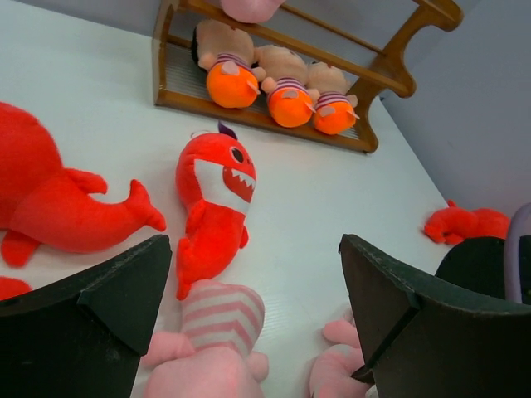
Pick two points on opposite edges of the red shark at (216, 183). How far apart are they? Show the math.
True span ≈ 17.3 cm
Edge pixels: (216, 133), (216, 275)
Span in the image = 275 - 133 = 142 px
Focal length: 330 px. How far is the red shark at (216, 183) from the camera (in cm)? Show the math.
Distance from the camera = focal length * true span / span in the image = 330 * 17.3 / 142 = 40.2 cm
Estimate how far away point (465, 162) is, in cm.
83.4
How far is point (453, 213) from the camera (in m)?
0.702
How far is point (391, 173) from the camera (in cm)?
77.1
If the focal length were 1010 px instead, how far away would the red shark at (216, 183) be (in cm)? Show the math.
Distance from the camera = focal length * true span / span in the image = 1010 * 17.3 / 142 = 123.0 cm
